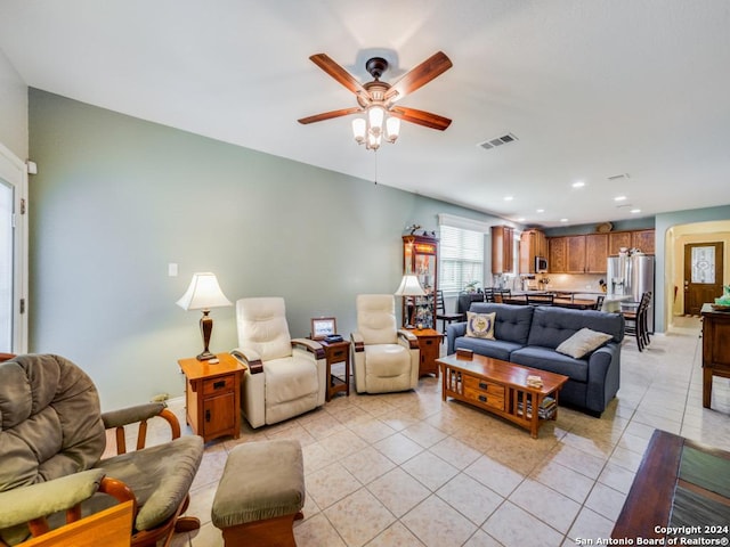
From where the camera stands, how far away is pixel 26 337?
7.38 feet

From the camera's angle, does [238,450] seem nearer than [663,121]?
Yes

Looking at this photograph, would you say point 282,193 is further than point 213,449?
Yes

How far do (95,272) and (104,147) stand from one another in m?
1.11

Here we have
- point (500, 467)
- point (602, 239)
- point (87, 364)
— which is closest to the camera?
point (500, 467)

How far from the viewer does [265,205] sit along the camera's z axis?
3490 millimetres

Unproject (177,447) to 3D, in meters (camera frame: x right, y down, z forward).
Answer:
(-0.99, 0.91, 1.53)

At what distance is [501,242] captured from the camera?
22.7 ft

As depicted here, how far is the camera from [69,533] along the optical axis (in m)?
0.98

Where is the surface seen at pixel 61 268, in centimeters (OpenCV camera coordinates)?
(-250, -4, 240)

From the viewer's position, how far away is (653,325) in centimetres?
659

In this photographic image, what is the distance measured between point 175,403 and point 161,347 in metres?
0.60

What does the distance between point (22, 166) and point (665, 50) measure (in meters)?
4.47

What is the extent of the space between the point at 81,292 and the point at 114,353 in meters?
0.60

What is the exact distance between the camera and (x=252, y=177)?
134 inches

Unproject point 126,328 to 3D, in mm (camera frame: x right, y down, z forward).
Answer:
(-2182, 505, 2658)

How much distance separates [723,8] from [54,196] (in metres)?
4.53

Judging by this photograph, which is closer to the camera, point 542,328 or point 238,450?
point 238,450

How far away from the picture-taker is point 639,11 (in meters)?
1.54

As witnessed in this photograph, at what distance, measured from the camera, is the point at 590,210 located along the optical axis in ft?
20.8

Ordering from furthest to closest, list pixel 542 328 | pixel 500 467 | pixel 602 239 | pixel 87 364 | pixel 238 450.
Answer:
pixel 602 239
pixel 542 328
pixel 87 364
pixel 500 467
pixel 238 450

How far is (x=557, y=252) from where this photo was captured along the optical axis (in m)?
8.57

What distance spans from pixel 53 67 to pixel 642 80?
421 centimetres
